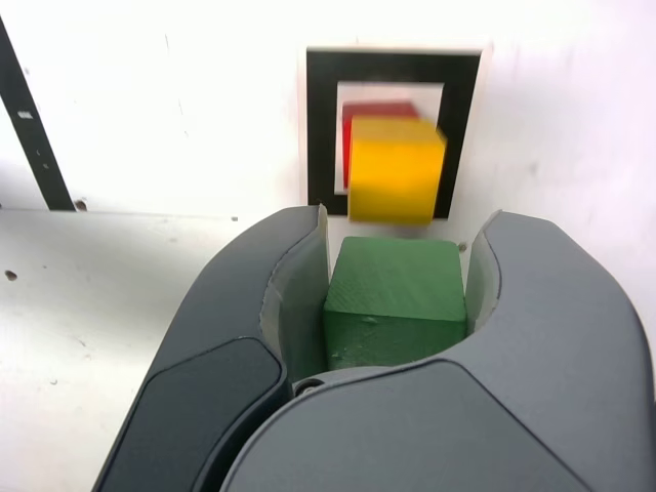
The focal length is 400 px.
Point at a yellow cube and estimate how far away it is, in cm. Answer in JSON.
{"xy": [397, 153], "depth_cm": 17.3}
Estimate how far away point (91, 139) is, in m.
0.259
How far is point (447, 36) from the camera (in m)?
0.218
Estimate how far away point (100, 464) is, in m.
0.477
